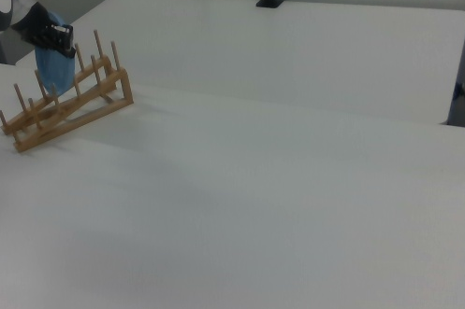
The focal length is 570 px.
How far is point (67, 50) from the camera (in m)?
1.223
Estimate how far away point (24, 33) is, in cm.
111.7
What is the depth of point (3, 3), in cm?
96.2
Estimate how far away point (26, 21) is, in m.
1.091
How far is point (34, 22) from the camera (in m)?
1.103
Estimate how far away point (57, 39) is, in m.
1.185
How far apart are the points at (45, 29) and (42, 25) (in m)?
0.019
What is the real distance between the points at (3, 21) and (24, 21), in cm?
13.0
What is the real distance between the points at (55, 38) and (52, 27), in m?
0.036
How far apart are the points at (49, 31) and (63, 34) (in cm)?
2.9
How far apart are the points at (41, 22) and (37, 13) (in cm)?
2.0
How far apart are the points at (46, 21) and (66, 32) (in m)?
0.046
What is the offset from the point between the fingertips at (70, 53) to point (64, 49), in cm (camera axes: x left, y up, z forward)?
0.7, 0.4, -3.5
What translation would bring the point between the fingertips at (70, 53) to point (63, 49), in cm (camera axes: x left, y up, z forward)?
0.7, 0.5, -4.4
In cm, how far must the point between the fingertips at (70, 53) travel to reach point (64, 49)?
4.5
